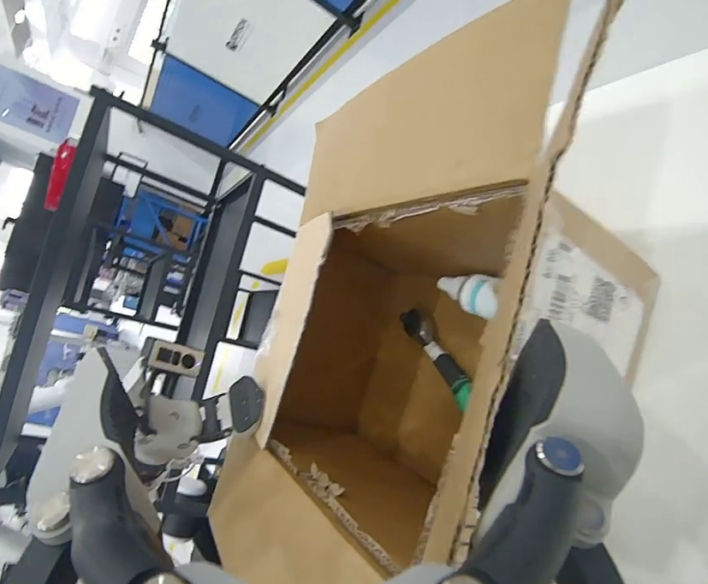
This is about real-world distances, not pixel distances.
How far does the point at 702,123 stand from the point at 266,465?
44.8cm

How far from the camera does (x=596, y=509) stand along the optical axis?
0.078 meters

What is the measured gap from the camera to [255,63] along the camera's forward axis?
9.991ft

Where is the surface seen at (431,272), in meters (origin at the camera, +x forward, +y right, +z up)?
(0.492, 0.091, 0.022)

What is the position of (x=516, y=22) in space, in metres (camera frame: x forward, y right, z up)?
(0.252, 0.100, 0.166)

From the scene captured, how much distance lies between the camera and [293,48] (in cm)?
288.4

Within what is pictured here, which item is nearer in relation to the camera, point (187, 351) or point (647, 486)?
point (647, 486)

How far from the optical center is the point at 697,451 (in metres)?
0.255

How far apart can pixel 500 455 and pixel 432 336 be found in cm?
38.6

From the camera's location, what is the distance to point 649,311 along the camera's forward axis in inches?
11.63

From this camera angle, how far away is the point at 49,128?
10.716 feet

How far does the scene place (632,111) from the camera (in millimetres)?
355

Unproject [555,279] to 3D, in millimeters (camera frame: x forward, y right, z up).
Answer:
(235, 112, 7)

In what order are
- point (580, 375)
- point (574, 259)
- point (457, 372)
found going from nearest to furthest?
point (580, 375), point (574, 259), point (457, 372)

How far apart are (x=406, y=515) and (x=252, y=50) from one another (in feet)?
10.918

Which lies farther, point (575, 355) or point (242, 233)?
point (242, 233)

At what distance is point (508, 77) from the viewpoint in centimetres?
25.1

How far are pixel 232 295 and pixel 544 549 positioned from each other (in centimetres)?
88.5

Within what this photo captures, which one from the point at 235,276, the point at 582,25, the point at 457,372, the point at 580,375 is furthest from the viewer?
the point at 582,25

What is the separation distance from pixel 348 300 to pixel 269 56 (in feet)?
10.049

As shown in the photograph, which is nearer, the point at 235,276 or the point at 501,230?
the point at 501,230

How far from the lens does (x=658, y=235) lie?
310mm

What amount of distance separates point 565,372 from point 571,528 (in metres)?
0.029
